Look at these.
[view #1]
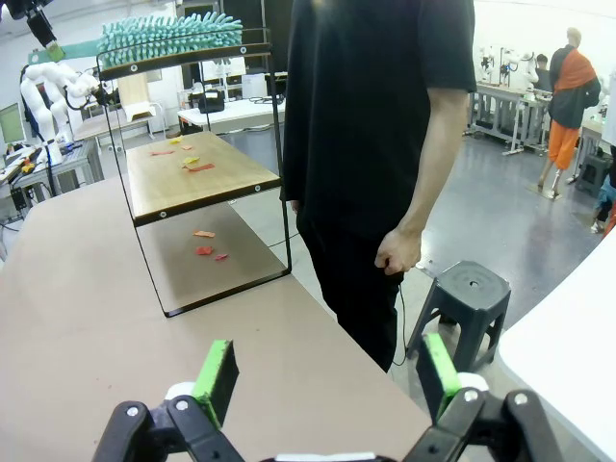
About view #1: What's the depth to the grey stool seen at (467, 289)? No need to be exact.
1.11m
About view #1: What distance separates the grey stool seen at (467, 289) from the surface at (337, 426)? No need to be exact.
0.95m
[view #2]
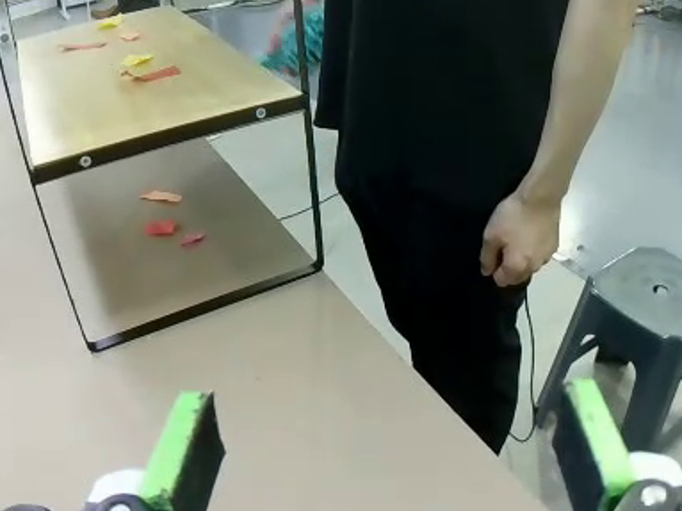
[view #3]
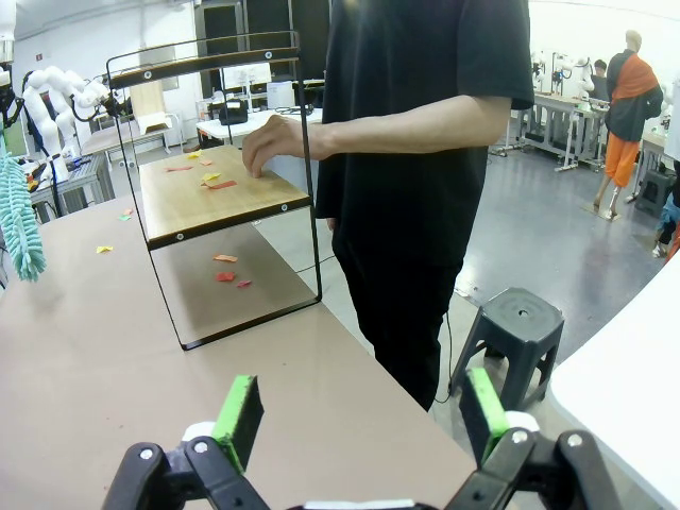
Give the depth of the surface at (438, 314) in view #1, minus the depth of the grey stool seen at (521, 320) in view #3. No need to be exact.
0.21m
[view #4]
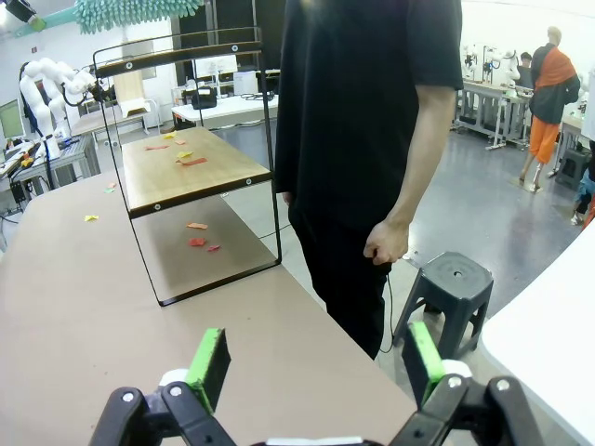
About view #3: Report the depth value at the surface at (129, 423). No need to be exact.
0.36m
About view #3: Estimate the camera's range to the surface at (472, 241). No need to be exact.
2.40m
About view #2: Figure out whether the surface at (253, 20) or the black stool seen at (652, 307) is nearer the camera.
The black stool seen at (652, 307)
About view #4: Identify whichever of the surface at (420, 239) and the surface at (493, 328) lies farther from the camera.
The surface at (420, 239)
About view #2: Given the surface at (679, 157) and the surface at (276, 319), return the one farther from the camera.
The surface at (679, 157)
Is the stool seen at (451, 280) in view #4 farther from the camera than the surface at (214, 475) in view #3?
Yes
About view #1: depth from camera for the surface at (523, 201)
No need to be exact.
2.57m
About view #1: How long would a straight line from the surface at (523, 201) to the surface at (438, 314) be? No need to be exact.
1.93m
